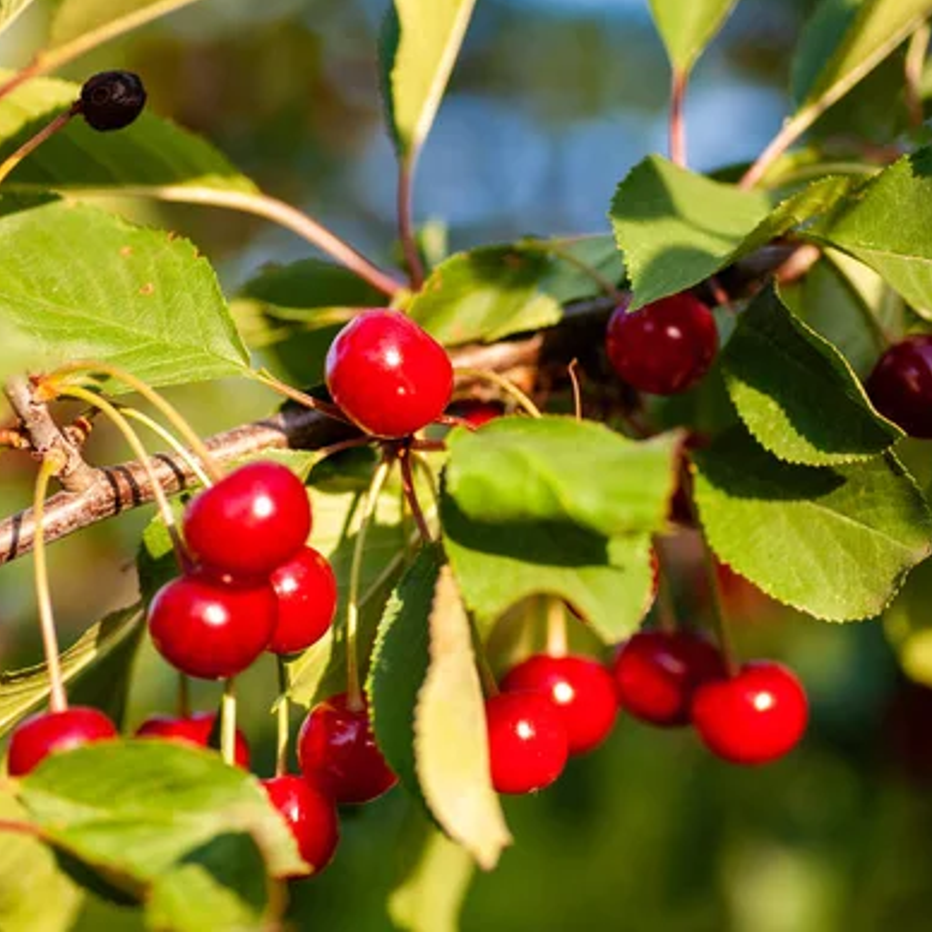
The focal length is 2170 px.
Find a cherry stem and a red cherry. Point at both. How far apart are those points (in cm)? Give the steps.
Cherry stem: at (44, 582), depth ≈ 28.1 cm
Red cherry: at (387, 373), depth ≈ 28.9 cm
Difference in the image plane ≈ 5.2 cm
Depth difference = 28.9 − 28.1 = 0.8 cm
Distance = √(difference in the image plane² + depth difference²) = √(5.2² + 0.8²) = 5.3 cm
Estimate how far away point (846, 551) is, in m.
0.305
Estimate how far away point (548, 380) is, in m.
0.363
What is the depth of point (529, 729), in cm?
28.9
